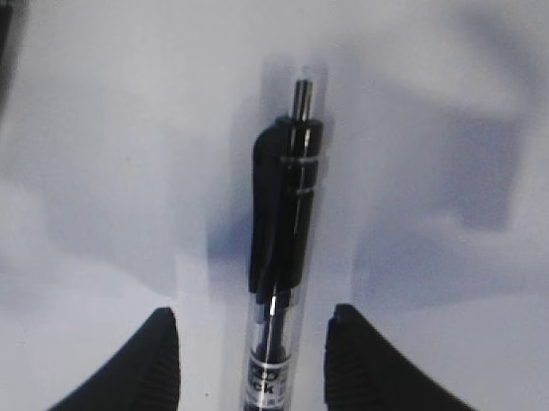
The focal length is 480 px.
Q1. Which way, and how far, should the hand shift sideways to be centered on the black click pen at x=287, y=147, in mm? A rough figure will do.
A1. right by 9 mm

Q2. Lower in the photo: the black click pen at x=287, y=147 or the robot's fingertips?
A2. the robot's fingertips

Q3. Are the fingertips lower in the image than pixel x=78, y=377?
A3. no

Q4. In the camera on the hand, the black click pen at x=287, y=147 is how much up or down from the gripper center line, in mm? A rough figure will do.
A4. up by 42 mm

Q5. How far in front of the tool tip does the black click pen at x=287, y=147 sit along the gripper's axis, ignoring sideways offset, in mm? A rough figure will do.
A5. 8 mm

